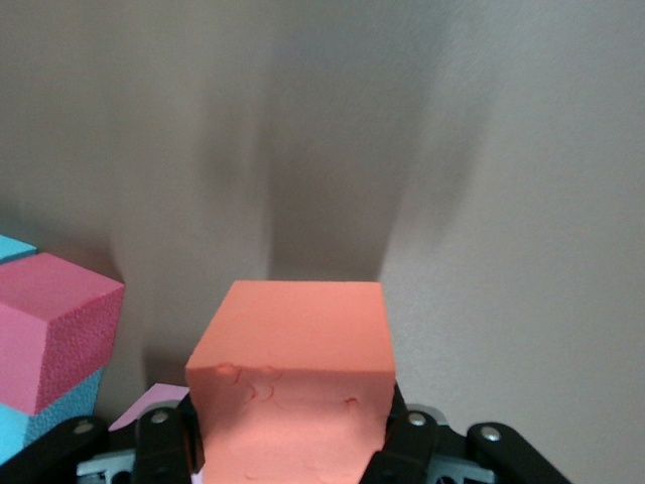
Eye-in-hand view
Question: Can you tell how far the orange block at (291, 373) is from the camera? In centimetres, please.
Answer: approx. 10.9 cm

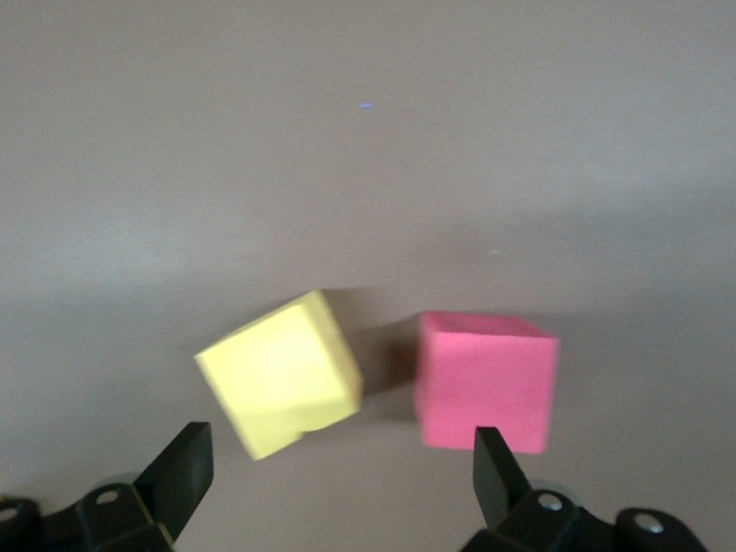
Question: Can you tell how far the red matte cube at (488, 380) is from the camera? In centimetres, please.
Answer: approx. 21.7 cm

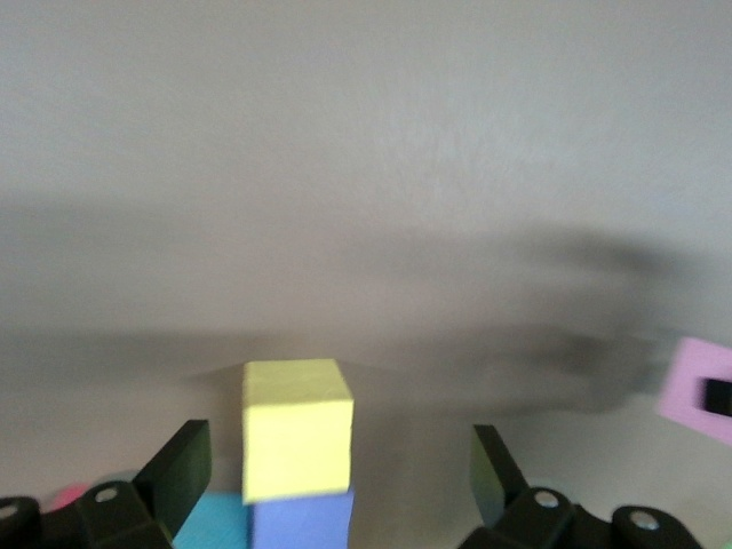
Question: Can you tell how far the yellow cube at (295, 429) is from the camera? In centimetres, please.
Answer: approx. 23.9 cm

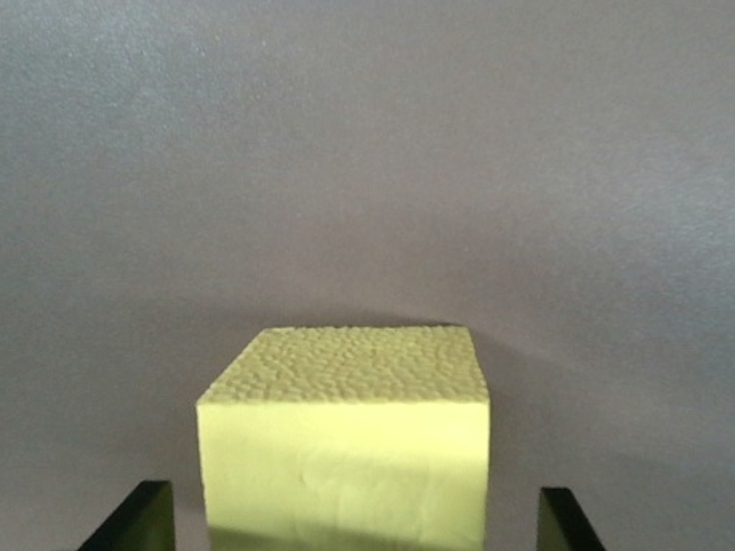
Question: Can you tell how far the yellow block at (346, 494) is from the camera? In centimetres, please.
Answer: approx. 12.7 cm

